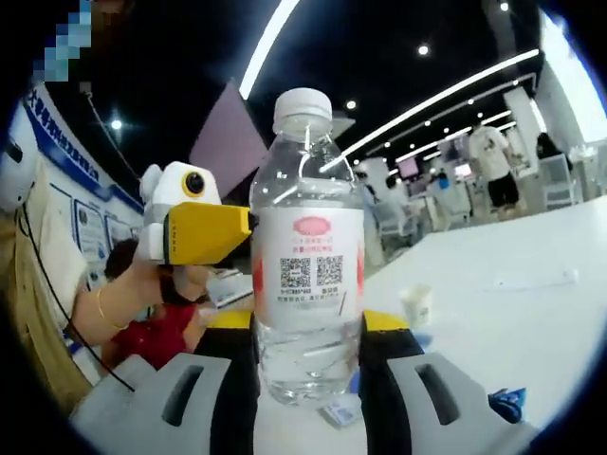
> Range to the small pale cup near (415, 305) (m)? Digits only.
0.33
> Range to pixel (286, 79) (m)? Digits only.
2.16
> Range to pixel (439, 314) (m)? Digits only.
0.34
